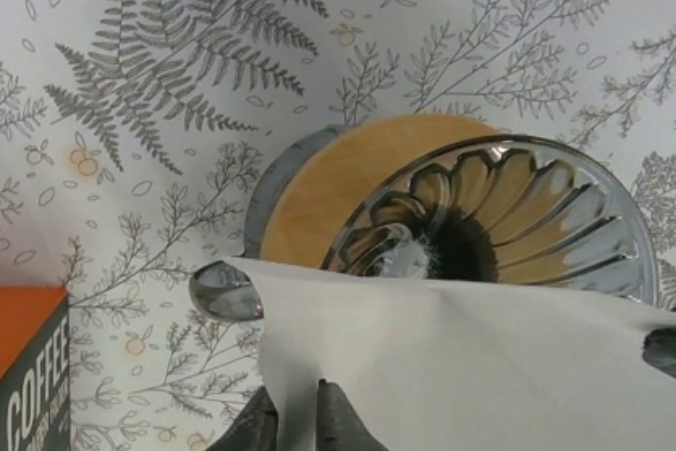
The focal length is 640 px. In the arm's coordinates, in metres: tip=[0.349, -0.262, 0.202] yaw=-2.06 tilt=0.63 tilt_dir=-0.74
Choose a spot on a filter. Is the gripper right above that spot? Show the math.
Filter: pixel (507, 398)
Going straight down, the gripper lands at: (297, 402)
Error right in the picture: about 0.056 m
Error up in the picture: about -0.004 m
Picture right, in the arm's axes = (cos(yaw), sin(yaw)) = (cos(-2.06), sin(-2.06)) = (-0.470, -0.883)
Picture up, in the arm's axes = (-sin(yaw), cos(yaw)) = (0.883, -0.470)
Move = error right * picture right + error up * picture up = 0.056 * (-0.470, -0.883) + (-0.004) * (0.883, -0.470) = (-0.030, -0.048) m
Target = tip + move = (0.349, -0.262) + (-0.030, -0.048) = (0.319, -0.310) m
Length of the move = sqrt((-0.030)^2 + (-0.048)^2) = 0.057 m
Lined up (within 0.02 m)? 0.057 >= 0.02, so no
